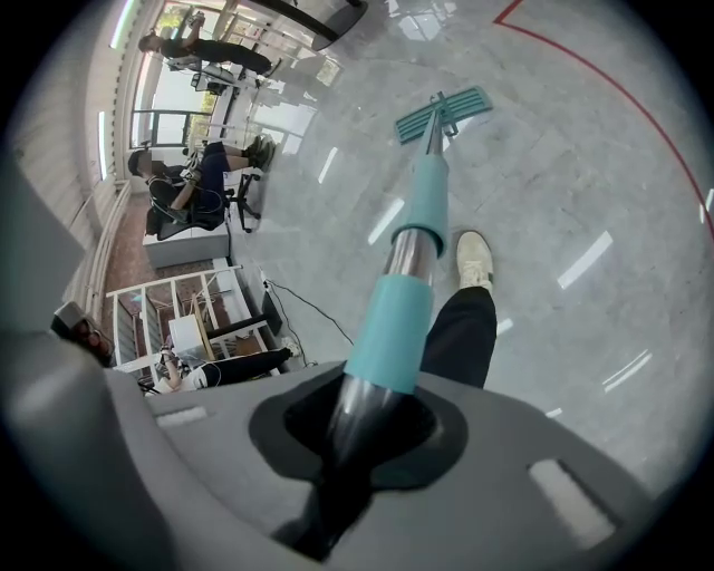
What distance separates the spot at (453, 158) from the camera (centimetres)? Round it. Just the number.
41
Depth of the spot at (285, 317) from the viewer (centimetres)? Round it. Just the number.
141
What's the distance to the spot at (225, 249) from the camera position (centimetres)? Round it. Just the number.
246
Report the depth value at the spot at (308, 193). (in centimetres) Round it. Just the number.
87
Tell me the distance from the camera to the spot at (443, 286). (in centimetres) Round it. Just the number.
53
Kindly provide the distance between the spot at (443, 286) and the spot at (308, 193). (in centimetres) Round it. Just the number.
85
